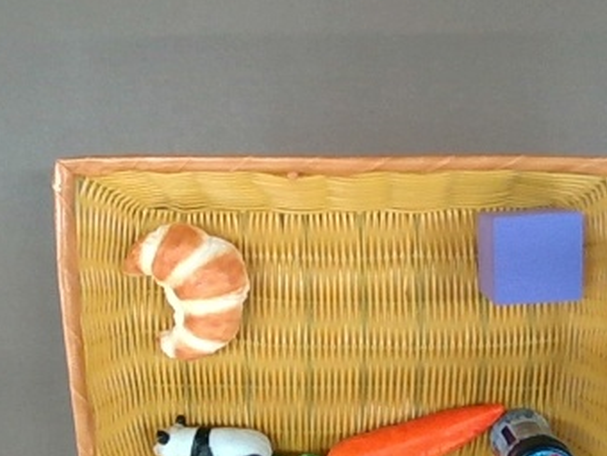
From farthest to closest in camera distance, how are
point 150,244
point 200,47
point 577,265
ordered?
point 200,47, point 150,244, point 577,265

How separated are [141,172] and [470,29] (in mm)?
259

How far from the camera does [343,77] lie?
0.53 meters

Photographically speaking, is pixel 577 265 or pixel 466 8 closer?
pixel 577 265

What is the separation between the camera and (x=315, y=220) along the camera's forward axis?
1.732ft

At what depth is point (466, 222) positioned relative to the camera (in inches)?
20.43

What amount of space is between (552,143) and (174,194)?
0.928 feet

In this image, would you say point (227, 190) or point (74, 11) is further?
point (74, 11)

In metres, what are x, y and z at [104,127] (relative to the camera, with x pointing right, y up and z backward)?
(-0.149, 0.074, -0.542)

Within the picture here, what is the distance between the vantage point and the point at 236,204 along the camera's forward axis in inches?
20.55

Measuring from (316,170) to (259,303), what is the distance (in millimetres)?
122

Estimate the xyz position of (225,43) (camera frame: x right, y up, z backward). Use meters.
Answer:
(-0.056, 0.135, -0.532)

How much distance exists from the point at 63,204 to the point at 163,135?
3.78 inches

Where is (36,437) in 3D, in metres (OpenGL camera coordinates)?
(-0.215, -0.169, -0.559)

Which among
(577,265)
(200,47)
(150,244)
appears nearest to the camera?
(577,265)

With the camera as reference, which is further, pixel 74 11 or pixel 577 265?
pixel 74 11

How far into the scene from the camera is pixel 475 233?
518 mm

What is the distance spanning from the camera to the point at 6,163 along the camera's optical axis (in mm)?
549

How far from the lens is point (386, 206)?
0.52 m

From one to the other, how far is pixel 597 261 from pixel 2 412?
474mm

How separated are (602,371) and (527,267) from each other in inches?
3.99

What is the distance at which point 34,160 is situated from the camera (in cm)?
54.8

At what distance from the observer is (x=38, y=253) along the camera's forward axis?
55.1cm
